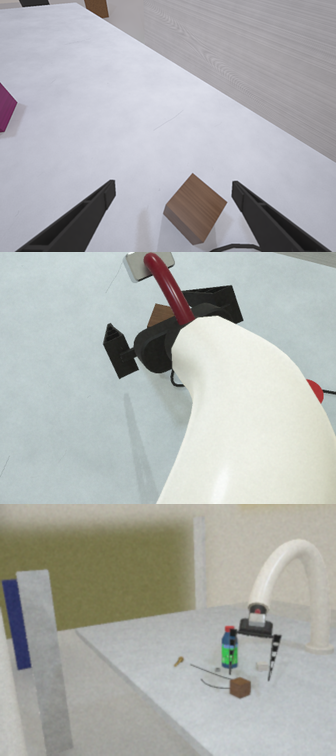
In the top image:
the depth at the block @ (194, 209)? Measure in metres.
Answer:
0.125 metres
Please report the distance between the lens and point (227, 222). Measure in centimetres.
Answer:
15.4 centimetres
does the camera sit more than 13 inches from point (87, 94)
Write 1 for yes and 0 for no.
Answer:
0
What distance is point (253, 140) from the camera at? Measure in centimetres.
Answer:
22.5 centimetres
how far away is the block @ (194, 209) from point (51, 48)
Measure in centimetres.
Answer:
42.4 centimetres
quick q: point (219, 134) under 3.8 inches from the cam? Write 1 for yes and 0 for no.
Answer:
0
